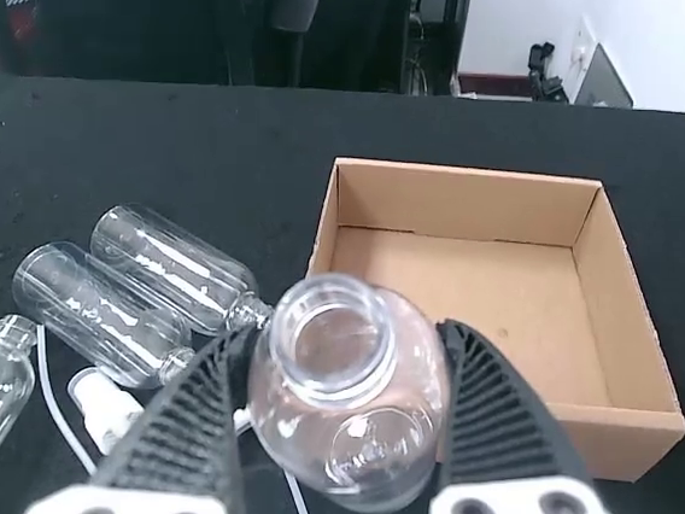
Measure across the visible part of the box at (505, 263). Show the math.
Real span ≈ 18.3 cm
Opposite edges: (358, 159), (672, 382)
Span in the image = √((672 - 358)² + (382 - 159)²) = 385 px
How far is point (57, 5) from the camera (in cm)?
76.0
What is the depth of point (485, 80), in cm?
161.3
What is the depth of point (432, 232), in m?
0.329
